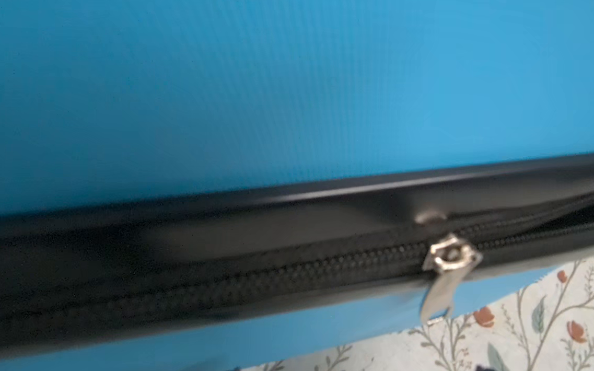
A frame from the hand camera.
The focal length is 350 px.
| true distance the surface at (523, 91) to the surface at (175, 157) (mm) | 59 |
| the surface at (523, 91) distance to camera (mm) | 57 |
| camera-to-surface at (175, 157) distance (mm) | 58 |
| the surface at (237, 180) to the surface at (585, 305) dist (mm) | 232 |
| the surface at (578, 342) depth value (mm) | 174 |
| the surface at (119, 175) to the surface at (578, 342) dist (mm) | 233 |
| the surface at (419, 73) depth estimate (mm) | 52 |
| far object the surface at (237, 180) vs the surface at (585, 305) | surface at (585, 305) |
